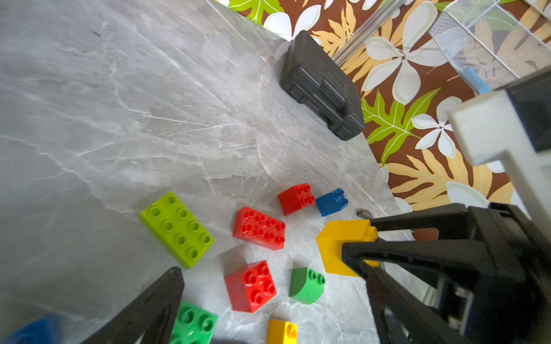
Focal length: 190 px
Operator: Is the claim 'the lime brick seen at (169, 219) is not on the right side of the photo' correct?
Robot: yes
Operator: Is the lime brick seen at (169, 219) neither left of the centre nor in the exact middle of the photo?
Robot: no
